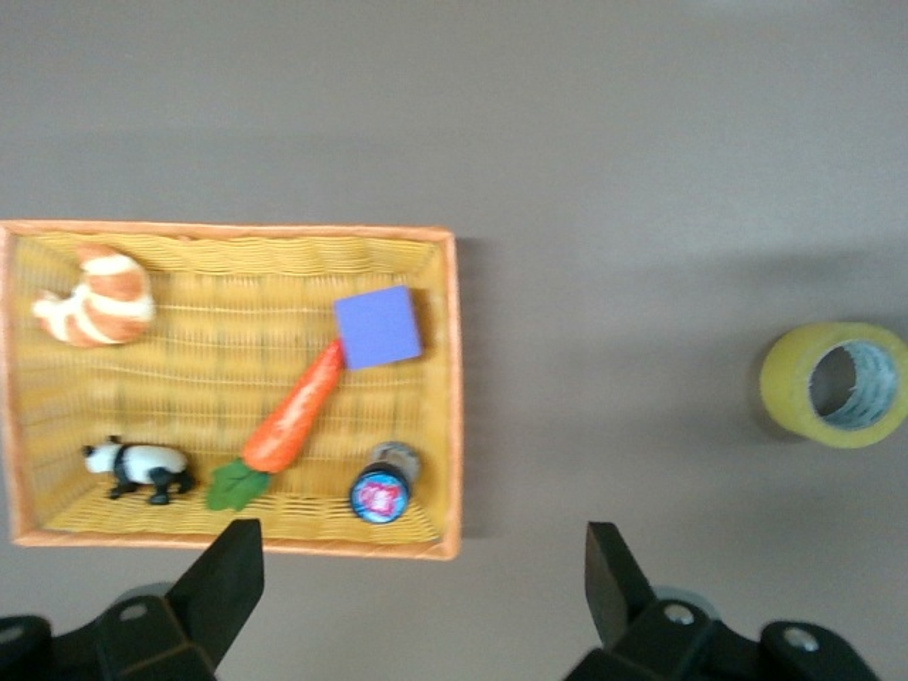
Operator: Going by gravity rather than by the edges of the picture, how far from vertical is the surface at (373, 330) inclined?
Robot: About 88°
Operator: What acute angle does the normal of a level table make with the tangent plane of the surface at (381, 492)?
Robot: About 90°
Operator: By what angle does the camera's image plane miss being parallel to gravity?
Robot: About 86°
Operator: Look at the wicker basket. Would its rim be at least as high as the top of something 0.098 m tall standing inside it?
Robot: No
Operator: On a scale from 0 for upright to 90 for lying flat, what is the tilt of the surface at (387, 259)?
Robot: About 26°
